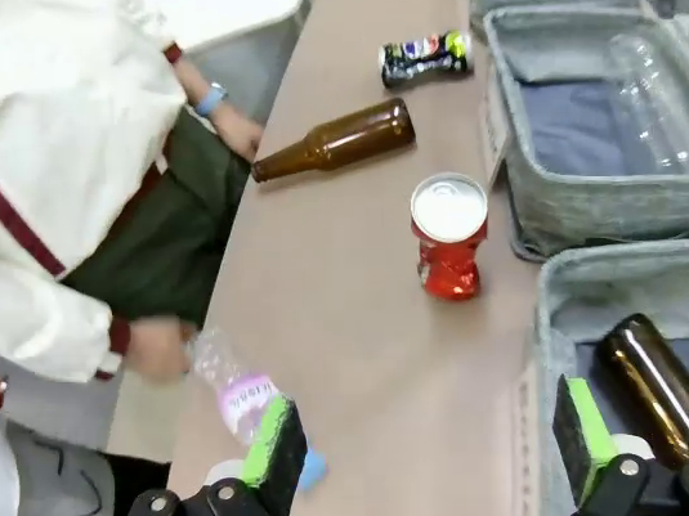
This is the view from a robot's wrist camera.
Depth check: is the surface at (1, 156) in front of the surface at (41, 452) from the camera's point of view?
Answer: Yes.
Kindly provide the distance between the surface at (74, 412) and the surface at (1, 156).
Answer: ~137.9 cm.
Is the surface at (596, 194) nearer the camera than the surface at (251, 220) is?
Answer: Yes.
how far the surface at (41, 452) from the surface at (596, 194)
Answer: ~88.3 cm.
